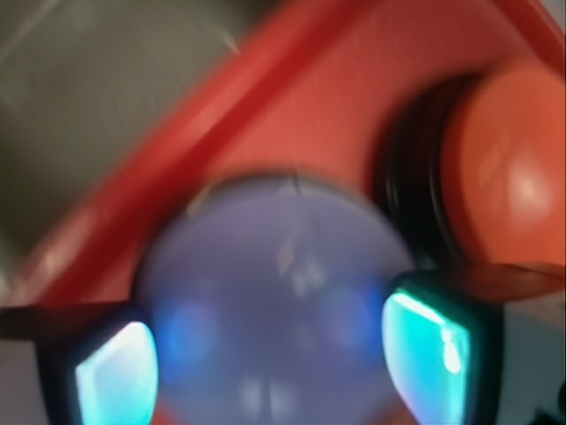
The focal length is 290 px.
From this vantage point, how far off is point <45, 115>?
10 cm
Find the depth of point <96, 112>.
10 cm
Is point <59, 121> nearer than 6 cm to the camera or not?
No
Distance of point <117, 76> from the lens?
10 cm
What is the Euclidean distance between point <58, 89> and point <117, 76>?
2 cm
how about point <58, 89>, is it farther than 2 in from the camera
Yes
